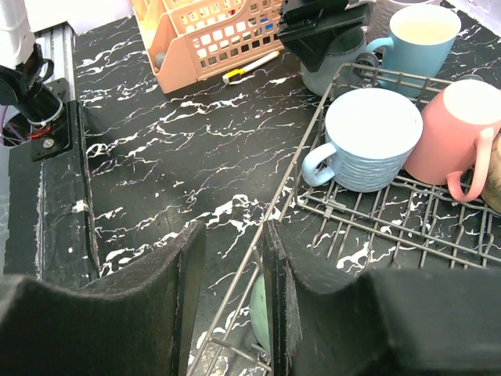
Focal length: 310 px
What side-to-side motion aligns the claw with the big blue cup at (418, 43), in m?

For the big blue cup at (418, 43): 0.218 metres to the right.

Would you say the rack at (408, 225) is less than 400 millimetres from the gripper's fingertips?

Yep.

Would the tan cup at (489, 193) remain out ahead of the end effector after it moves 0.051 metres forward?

Yep.

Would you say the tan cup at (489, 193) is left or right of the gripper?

The tan cup at (489, 193)? right.

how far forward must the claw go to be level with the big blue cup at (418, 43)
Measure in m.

0.291 metres or so.

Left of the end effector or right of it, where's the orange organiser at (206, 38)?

Left for the orange organiser at (206, 38).

